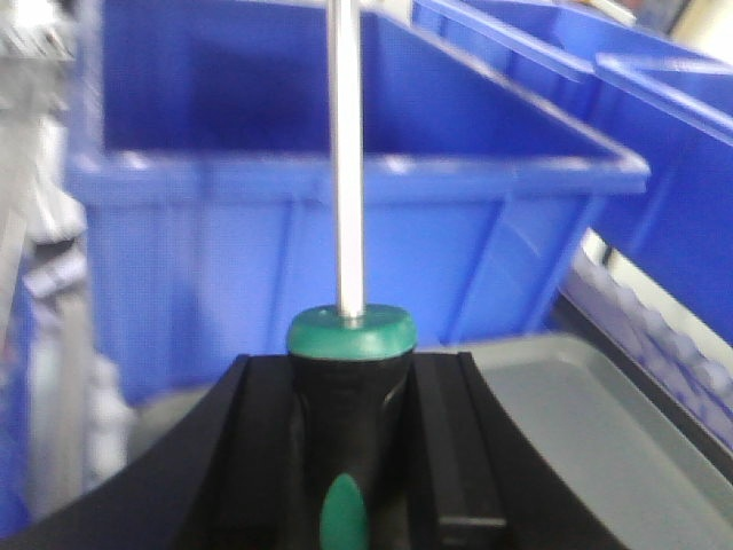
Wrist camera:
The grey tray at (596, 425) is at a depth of 0.401 metres.
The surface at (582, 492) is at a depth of 0.354 metres.
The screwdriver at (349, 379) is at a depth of 0.097 metres.
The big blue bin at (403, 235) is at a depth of 0.347 metres.
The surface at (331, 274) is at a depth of 0.346 metres.
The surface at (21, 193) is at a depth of 0.493 metres.
